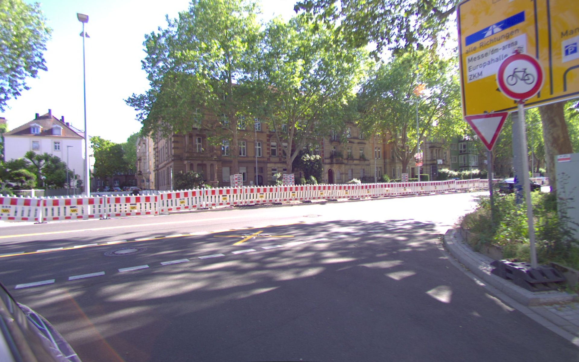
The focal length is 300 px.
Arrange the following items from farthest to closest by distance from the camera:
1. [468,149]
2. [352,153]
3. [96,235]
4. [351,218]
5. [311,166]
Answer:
[468,149]
[352,153]
[311,166]
[351,218]
[96,235]

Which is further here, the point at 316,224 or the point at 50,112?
the point at 50,112

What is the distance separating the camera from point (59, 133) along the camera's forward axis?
59044 millimetres

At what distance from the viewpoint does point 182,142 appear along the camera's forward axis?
36990 mm

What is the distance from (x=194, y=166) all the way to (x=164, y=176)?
10549 millimetres

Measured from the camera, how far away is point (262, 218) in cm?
1255

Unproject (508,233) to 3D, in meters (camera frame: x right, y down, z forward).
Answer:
(3.85, 0.90, 5.18)

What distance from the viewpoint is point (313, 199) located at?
19139 mm

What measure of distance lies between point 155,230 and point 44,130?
65.9m

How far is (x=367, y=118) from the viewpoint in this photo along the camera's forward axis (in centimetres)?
4771

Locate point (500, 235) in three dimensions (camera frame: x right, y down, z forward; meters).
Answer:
(3.75, 0.93, 5.24)

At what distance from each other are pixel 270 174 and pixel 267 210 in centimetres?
2899

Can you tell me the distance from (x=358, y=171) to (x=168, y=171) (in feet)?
108

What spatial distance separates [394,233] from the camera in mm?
8253

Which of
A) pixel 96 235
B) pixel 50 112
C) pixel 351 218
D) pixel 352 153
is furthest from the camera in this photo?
pixel 50 112

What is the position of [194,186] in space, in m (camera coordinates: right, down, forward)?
(-10.87, 0.77, 36.06)

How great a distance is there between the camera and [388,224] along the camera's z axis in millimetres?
10102

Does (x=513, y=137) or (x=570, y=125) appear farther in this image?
(x=513, y=137)

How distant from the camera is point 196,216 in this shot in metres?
13.7

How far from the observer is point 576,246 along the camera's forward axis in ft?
13.3

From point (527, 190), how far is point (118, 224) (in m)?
12.3

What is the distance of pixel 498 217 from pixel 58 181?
46.2 meters

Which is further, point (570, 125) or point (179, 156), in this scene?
point (179, 156)
